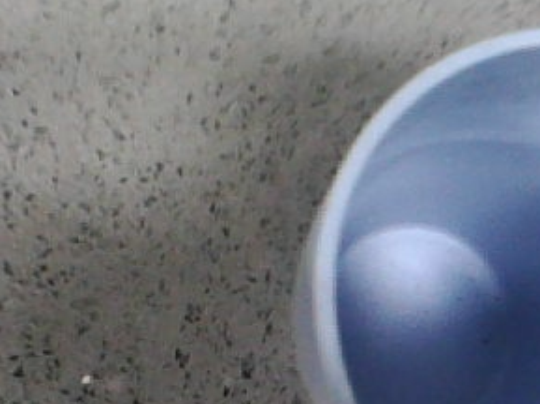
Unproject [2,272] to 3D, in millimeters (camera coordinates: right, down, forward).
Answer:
(-62, 16, 218)

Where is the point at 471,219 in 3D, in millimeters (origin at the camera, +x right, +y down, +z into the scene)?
(48, 4, 219)

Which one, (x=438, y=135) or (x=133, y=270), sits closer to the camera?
(x=438, y=135)

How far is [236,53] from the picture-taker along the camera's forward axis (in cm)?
23.4

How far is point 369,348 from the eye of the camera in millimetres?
224

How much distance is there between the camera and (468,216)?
0.219 meters

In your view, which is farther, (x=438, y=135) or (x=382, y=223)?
(x=382, y=223)

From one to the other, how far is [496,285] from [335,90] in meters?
0.063

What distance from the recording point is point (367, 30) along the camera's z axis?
0.782ft

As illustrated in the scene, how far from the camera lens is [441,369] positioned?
0.738ft

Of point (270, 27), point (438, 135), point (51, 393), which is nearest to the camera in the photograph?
point (438, 135)

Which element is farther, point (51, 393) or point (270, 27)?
point (270, 27)

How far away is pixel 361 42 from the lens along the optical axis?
0.238 metres

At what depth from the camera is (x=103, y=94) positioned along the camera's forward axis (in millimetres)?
228

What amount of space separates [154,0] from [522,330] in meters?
0.123

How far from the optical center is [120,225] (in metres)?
0.223

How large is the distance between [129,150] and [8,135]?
29 mm

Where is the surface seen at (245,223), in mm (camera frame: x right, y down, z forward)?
(-6, 5, 226)

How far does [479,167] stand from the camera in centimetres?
19.1

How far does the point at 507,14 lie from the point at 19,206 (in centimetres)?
13.6

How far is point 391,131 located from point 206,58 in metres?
0.112

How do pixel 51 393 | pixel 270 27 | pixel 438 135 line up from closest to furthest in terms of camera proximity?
pixel 438 135
pixel 51 393
pixel 270 27
